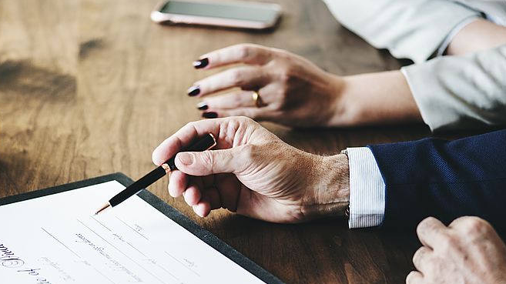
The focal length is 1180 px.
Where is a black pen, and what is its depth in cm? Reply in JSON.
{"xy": [157, 172], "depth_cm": 107.0}
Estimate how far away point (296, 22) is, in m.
1.579
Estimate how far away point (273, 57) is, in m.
1.294
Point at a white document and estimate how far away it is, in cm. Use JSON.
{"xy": [96, 267], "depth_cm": 96.6}
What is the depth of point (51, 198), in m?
1.074
